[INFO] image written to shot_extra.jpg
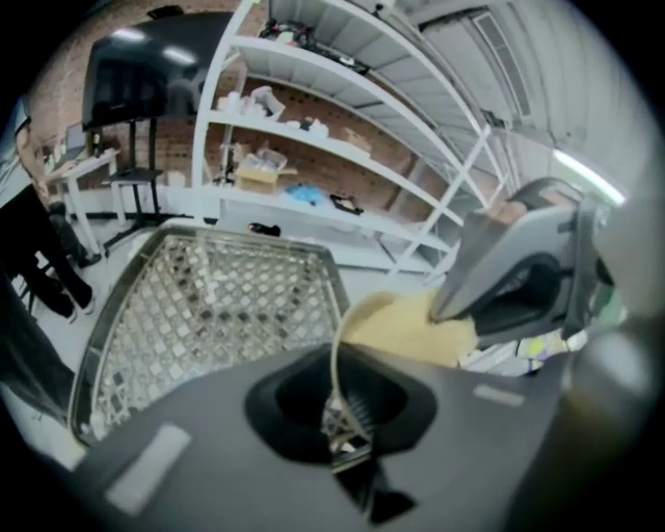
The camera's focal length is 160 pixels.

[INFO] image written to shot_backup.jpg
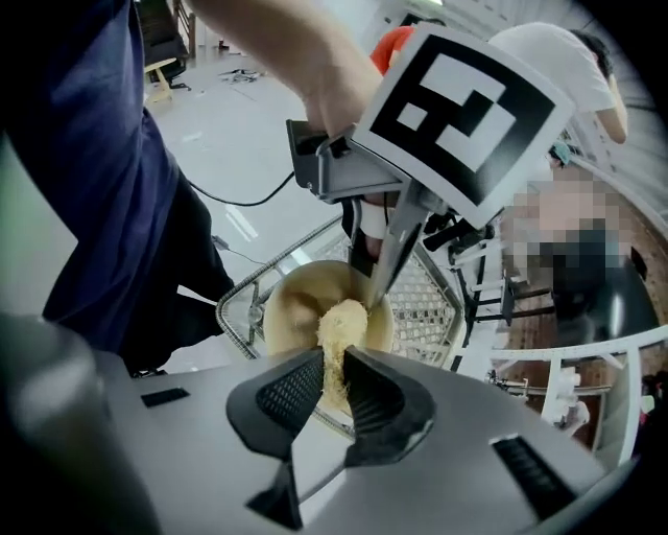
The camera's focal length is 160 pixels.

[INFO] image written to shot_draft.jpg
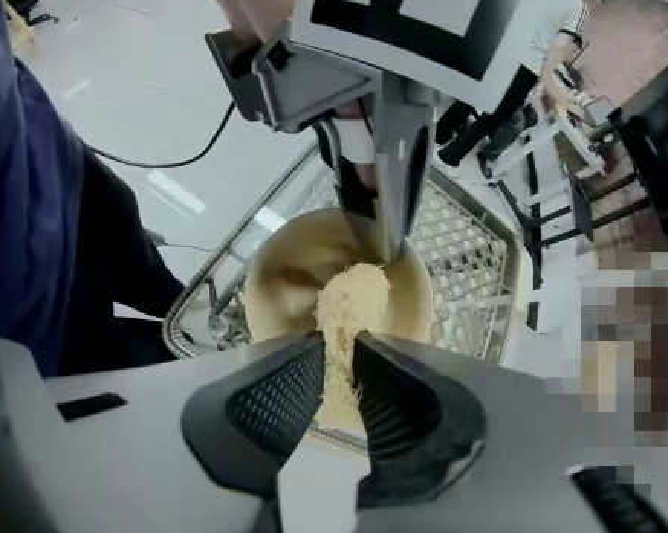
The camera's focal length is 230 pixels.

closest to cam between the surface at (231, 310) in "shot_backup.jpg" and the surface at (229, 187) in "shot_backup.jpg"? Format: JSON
{"answer": "surface at (231, 310) in \"shot_backup.jpg\""}
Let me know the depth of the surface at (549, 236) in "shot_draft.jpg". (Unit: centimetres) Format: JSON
{"answer_cm": 128.6}
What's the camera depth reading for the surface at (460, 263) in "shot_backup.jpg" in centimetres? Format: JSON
{"answer_cm": 156.3}
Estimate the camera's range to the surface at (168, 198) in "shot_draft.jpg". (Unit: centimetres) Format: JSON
{"answer_cm": 96.8}
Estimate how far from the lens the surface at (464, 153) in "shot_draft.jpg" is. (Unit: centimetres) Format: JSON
{"answer_cm": 129.5}
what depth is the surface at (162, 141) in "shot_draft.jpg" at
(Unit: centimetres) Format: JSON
{"answer_cm": 96.4}
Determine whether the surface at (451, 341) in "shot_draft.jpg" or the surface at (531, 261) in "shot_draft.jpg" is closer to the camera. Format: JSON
{"answer": "surface at (451, 341) in \"shot_draft.jpg\""}
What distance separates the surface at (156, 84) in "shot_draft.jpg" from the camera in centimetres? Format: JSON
{"answer_cm": 95.9}
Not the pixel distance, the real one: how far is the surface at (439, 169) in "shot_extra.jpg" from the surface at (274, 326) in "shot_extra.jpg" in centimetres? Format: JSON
{"answer_cm": 231.4}
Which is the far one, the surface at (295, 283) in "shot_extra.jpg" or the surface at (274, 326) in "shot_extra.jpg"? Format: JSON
{"answer": "surface at (295, 283) in \"shot_extra.jpg\""}
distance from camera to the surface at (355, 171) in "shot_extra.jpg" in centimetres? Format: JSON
{"answer_cm": 145.0}
